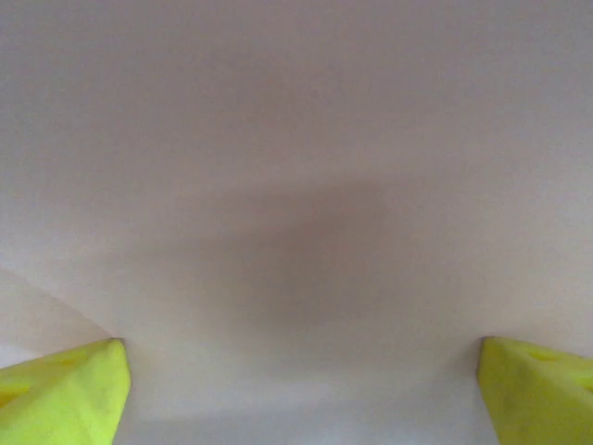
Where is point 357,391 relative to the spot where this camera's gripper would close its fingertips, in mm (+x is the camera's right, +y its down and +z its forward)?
(15, 11, 4)

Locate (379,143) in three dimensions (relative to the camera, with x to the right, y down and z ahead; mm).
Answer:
(17, -16, 75)

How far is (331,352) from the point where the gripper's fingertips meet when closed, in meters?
0.007

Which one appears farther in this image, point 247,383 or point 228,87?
point 247,383

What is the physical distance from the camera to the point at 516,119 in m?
0.073

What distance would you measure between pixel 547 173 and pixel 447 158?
2.2cm

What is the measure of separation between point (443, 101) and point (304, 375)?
2.89 inches

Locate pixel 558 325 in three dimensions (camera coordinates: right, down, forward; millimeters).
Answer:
(65, 26, 90)

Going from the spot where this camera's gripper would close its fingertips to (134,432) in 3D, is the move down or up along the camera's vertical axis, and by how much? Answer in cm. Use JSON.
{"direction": "down", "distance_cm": 2.5}

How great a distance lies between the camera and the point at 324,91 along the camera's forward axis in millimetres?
72

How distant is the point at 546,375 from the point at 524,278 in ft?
0.077

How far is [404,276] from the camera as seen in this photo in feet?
0.280

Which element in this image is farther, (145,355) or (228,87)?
(145,355)

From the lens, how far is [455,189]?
0.078 m

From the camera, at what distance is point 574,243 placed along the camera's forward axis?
0.270 ft

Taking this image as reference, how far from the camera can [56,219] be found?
0.081 m

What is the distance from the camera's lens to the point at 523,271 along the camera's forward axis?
8.5cm

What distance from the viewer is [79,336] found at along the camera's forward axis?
0.092 meters

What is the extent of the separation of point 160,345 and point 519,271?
0.090 meters

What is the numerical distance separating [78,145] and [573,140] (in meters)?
0.103

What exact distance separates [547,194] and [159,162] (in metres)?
0.084

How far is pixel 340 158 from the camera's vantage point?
0.076 m

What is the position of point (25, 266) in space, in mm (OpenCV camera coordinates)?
(-64, 11, 85)

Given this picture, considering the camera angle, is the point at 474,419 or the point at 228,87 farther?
the point at 474,419

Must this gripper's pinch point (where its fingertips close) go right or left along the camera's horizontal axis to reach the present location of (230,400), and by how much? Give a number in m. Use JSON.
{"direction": "left", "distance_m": 0.020}
